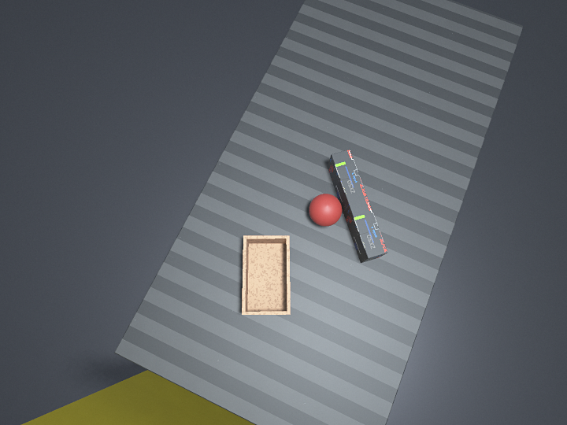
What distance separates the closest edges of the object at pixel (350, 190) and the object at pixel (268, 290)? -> 12.7 centimeters
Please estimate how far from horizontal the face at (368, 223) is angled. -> 0 degrees
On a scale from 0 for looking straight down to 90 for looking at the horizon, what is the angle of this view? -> 15 degrees
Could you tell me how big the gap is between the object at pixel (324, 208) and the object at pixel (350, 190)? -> 0.7 centimeters
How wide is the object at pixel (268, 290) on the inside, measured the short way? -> 7.6 centimeters
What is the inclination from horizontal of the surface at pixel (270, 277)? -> 0 degrees
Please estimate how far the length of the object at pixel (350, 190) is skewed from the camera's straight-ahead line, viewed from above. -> 18 degrees
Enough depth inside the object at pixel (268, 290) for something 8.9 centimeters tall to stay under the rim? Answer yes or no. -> No
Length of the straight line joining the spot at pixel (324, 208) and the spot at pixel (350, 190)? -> 6.4 centimeters
